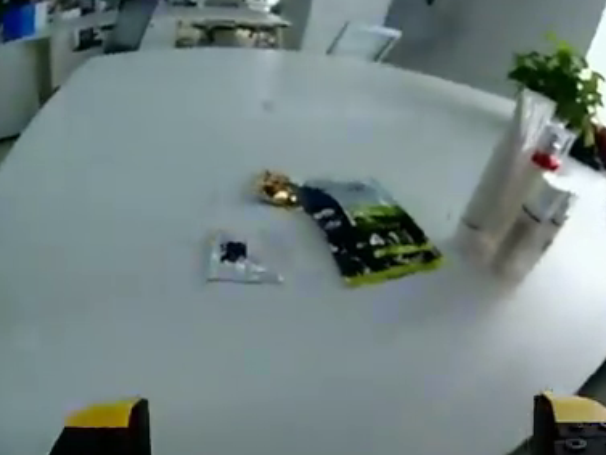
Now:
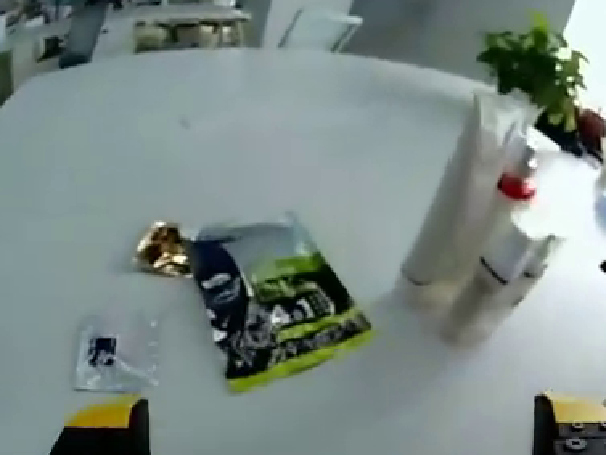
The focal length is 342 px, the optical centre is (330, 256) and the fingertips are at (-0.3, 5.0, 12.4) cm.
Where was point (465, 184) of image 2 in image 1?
[510, 155]
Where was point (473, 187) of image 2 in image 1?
[516, 154]
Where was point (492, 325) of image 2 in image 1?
[528, 265]
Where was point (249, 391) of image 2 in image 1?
[360, 287]
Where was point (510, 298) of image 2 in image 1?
[542, 239]
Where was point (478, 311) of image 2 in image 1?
[517, 249]
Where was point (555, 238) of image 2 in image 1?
[574, 195]
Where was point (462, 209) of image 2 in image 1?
[509, 170]
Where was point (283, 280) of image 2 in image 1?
[375, 219]
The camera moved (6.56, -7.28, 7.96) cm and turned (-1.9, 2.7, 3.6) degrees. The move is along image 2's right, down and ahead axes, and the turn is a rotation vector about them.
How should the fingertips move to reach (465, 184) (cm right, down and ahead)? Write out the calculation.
Same point in image 1: (510, 155)
Lens distortion: too large to triangulate
Estimated depth ≈ 20.0 cm
Right of the camera ≈ 8.5 cm
Down from the camera ≈ -4.5 cm
From the fingertips = (right, down, depth) − fingertips = (8.5, -4.5, 20.0) − (-0.3, 5.0, 12.4) = (8.8, -9.5, 7.6) cm
Between the fingers? no
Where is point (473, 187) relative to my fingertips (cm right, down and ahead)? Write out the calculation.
Same point in image 1: (516, 154)
Lens distortion: too large to triangulate
Estimated depth ≈ 20.4 cm
Right of the camera ≈ 9.2 cm
Down from the camera ≈ -4.4 cm
From the fingertips = (right, down, depth) − fingertips = (9.2, -4.4, 20.4) − (-0.3, 5.0, 12.4) = (9.5, -9.4, 8.0) cm
Between the fingers? no
